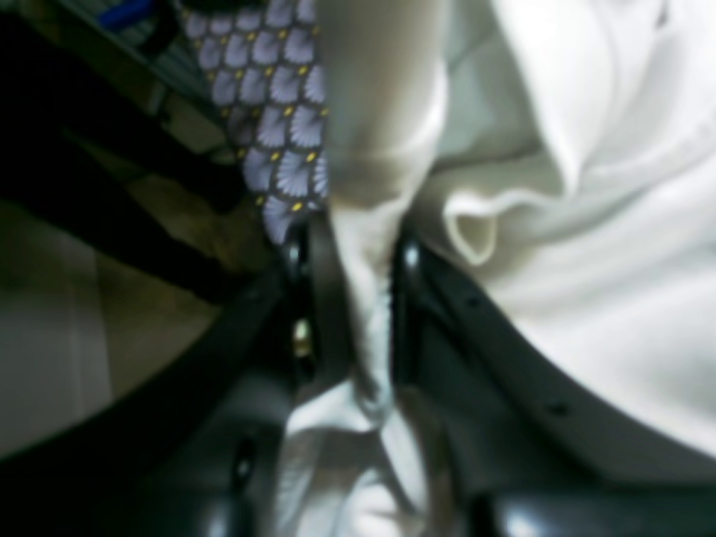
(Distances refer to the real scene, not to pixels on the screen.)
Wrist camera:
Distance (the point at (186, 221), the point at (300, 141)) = 1.2 m.
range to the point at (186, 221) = 1.4 m.
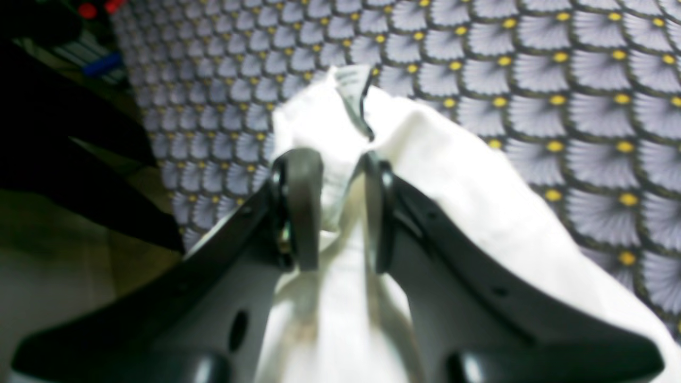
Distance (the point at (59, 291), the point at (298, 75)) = 1.6 m.
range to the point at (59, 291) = 1.2 m.
